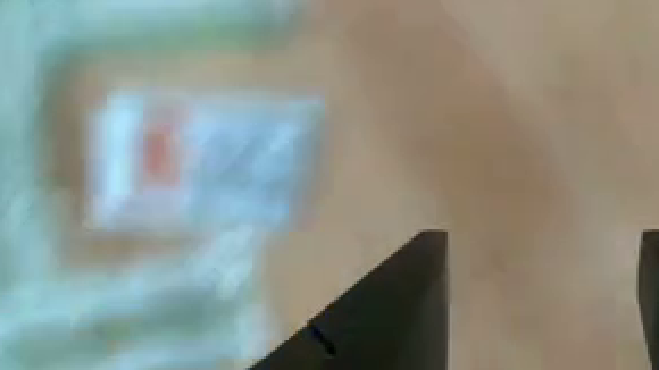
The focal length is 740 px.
1. please estimate depth for the spot at (285,169)
Use cm. Round it.
About 20 cm
2. what depth is the spot at (603,171) at
Use cm. Round it.
About 17 cm
3. Identify the one closer to the camera: the spot at (491,298) or the spot at (85,328).
The spot at (491,298)
4. what depth is the spot at (269,296) at
Use cm. Round it.
About 21 cm
5. distance camera the spot at (196,110)
Use cm. Round it.
About 21 cm
